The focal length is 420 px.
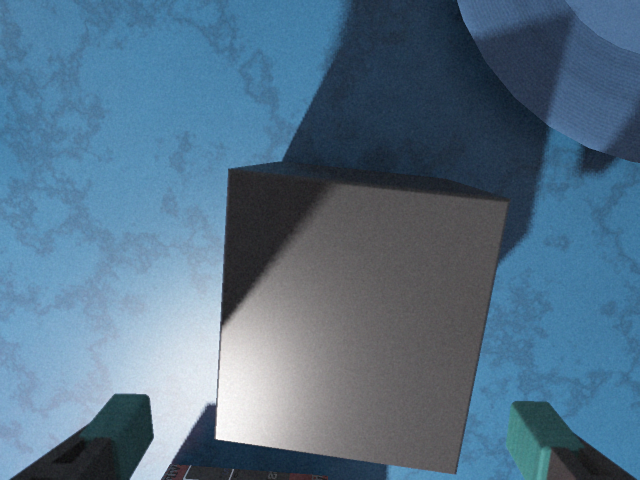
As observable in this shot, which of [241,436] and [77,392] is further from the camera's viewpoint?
[77,392]

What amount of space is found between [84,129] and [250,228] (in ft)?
0.397

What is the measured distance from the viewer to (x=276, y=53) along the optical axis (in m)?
0.168

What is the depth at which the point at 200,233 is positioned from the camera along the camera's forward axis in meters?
0.186

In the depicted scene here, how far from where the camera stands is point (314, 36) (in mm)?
165

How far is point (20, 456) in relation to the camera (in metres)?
0.219

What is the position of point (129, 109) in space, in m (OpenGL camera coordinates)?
(-0.080, 0.055, -0.177)

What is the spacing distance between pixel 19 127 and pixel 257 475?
0.633 feet

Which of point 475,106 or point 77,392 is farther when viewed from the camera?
point 77,392

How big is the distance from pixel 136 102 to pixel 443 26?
0.127 meters

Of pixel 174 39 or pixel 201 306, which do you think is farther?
pixel 201 306

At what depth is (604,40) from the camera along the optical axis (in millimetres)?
153

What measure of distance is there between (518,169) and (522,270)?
0.042m

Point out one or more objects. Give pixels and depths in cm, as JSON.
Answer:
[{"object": "box", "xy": [354, 311], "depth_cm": 10.7}]

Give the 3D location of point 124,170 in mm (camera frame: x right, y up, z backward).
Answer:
(-85, 30, -183)

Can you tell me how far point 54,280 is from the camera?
197mm

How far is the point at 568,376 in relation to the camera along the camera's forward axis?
18.5cm

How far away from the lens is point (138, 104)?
0.176 metres
